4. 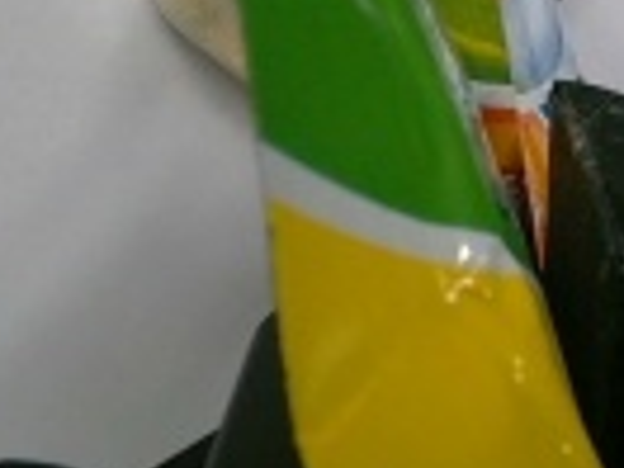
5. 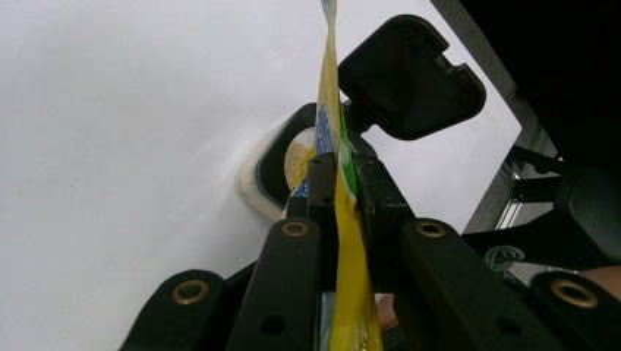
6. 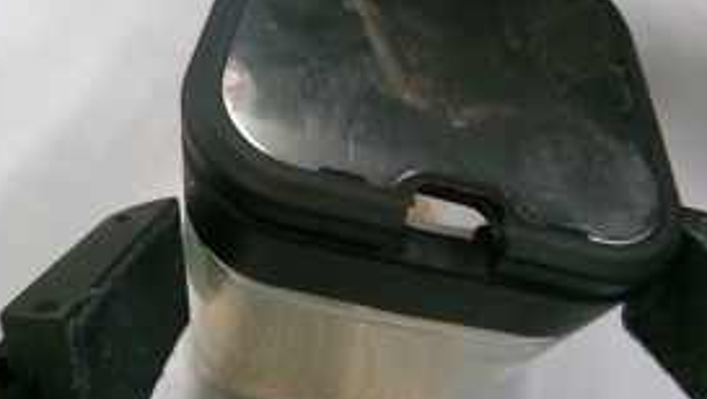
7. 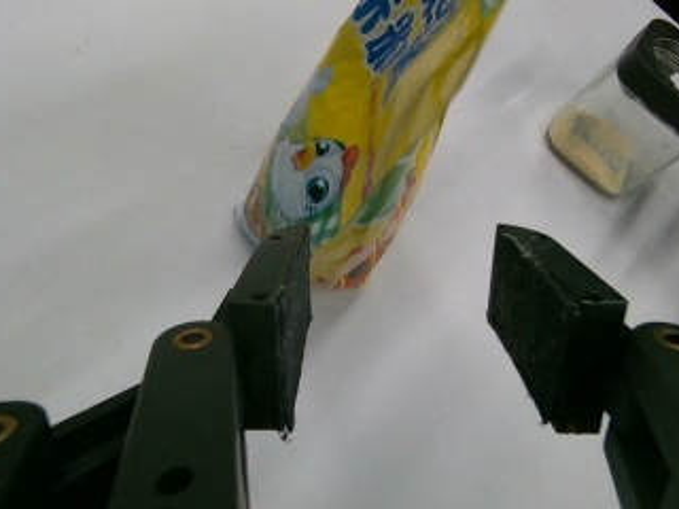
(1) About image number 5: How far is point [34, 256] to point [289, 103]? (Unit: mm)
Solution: 221
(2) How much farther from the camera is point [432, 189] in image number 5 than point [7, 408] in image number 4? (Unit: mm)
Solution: 133
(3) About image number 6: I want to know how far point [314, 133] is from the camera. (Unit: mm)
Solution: 79
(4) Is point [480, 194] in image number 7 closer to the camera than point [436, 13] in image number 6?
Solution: no
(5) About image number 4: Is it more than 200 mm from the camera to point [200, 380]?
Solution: yes
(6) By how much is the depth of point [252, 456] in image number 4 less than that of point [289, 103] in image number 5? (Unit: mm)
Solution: 229
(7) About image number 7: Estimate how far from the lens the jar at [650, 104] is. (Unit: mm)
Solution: 265
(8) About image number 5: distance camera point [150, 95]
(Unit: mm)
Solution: 248
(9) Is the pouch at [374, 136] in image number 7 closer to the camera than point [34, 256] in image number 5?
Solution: yes
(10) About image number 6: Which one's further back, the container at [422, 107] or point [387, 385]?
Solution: point [387, 385]
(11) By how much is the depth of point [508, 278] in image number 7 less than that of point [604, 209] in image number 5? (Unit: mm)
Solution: 265
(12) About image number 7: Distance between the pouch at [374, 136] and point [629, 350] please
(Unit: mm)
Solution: 107
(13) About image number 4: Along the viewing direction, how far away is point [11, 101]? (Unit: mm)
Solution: 238
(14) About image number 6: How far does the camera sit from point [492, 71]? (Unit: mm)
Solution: 96
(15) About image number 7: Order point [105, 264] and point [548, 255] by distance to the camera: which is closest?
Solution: point [548, 255]
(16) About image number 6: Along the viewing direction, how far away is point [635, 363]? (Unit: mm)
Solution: 171
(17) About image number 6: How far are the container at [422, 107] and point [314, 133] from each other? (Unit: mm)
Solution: 19
